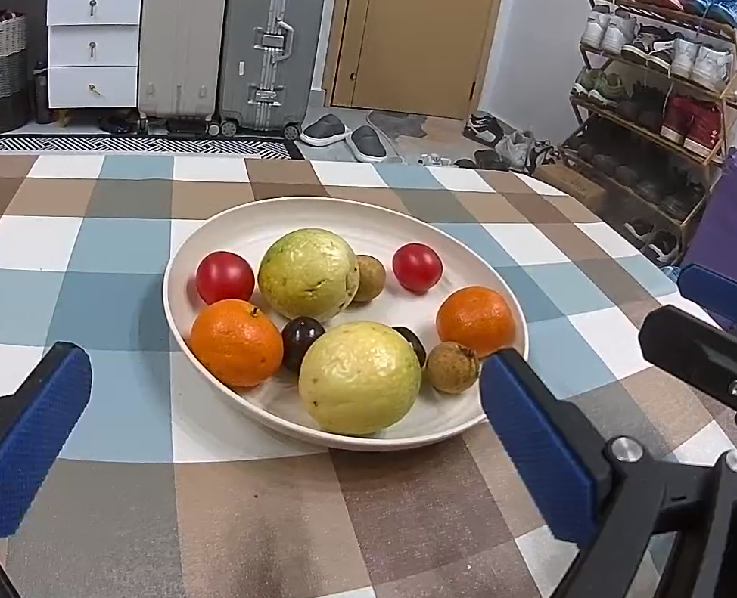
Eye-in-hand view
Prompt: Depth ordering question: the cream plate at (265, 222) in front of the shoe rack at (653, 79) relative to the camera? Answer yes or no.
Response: Yes

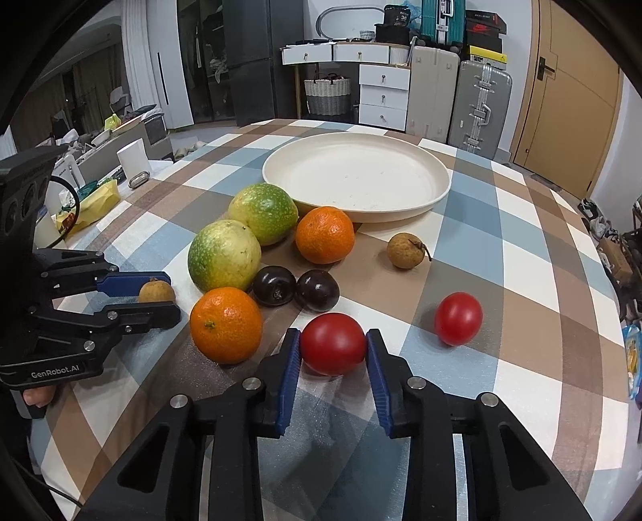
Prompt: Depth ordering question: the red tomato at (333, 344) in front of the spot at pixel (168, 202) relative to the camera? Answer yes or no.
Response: Yes

